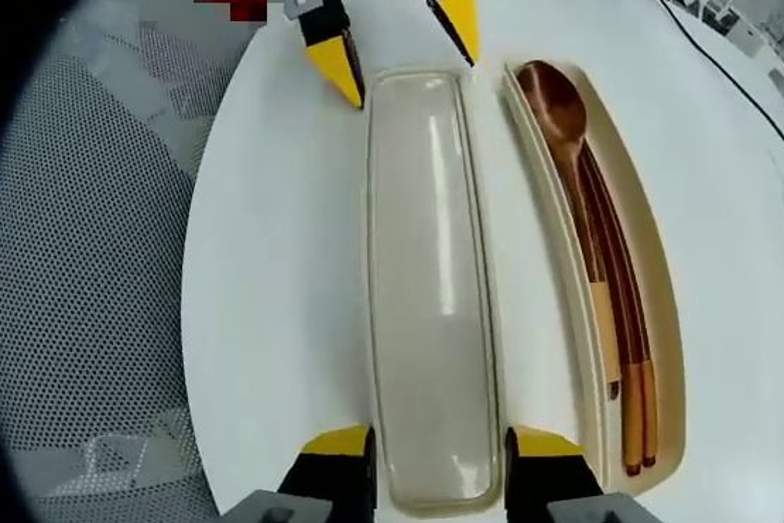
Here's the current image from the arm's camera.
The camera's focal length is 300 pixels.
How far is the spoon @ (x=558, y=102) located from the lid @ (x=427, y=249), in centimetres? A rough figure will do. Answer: 11
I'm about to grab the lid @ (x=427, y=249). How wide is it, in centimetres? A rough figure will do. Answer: 5
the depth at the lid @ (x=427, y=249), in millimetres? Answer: 131
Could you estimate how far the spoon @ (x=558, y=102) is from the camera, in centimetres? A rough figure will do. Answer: 13
